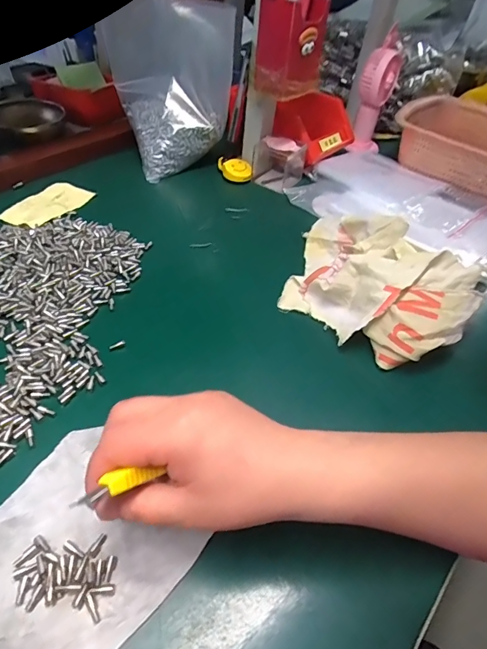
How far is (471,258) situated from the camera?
0.506 metres

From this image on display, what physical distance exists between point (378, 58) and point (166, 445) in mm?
688

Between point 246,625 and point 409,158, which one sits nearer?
point 246,625

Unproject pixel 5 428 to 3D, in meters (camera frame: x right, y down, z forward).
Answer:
(-0.174, 0.076, 0.315)

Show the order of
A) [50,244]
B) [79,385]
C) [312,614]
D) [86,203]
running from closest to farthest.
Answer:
[312,614]
[79,385]
[50,244]
[86,203]

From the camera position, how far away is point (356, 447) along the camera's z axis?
0.249 metres

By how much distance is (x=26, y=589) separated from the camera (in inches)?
9.74

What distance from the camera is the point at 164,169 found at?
61.6 centimetres

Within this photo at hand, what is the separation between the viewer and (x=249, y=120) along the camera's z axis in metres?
0.609

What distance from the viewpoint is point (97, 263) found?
1.493 feet

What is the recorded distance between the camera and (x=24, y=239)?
46.2 cm

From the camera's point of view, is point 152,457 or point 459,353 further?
point 459,353

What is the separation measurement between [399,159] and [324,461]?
2.025ft

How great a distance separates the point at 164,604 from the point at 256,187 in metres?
0.515

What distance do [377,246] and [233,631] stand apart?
0.359 metres

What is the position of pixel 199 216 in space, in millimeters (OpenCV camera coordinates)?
(-58, -141, 563)

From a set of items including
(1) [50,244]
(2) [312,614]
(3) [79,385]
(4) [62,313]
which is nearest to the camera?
(2) [312,614]

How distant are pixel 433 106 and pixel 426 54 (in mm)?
110

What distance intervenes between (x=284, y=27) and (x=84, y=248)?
1.095ft

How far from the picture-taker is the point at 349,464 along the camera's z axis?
24.0 centimetres

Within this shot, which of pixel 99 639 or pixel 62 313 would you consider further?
pixel 62 313

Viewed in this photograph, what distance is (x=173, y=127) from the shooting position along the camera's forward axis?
59.8 cm

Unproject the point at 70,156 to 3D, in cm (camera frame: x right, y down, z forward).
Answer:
(-26.5, -25.7, 65.9)
